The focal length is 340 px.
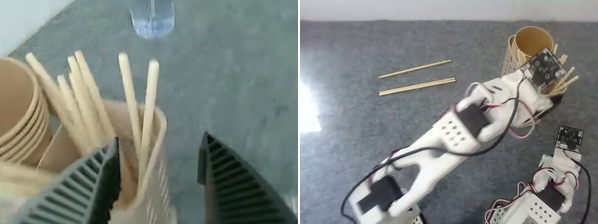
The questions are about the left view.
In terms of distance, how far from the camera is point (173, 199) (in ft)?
1.071

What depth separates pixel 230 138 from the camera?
0.357 metres

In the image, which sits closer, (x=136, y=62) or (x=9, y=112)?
(x=9, y=112)

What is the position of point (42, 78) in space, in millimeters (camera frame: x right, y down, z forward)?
(-64, -21, 208)

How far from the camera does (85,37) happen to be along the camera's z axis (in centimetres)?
49.0

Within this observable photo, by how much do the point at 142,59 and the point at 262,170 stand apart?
20.6 cm

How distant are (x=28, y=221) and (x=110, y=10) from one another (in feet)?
1.549

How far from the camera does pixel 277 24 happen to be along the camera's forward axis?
1.491 ft

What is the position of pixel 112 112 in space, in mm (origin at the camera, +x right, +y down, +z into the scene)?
(-23, 0, 218)

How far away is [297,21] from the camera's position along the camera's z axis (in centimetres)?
45.4

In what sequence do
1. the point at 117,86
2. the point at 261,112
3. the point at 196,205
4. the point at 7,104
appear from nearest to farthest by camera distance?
the point at 7,104, the point at 196,205, the point at 261,112, the point at 117,86

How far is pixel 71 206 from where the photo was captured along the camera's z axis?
0.304 ft

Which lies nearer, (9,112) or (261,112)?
(9,112)

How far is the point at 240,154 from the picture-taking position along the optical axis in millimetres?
345

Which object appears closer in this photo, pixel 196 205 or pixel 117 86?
pixel 196 205

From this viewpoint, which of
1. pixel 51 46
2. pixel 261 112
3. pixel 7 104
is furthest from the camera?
pixel 51 46

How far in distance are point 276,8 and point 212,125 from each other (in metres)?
0.225

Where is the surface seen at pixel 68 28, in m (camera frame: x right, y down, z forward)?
(-0.120, -0.125, 0.508)

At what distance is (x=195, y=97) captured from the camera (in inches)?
15.56

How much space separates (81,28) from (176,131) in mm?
236

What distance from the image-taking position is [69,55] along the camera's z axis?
1.544 ft

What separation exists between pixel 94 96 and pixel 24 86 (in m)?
0.044

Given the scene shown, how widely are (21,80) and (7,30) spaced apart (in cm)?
30.9
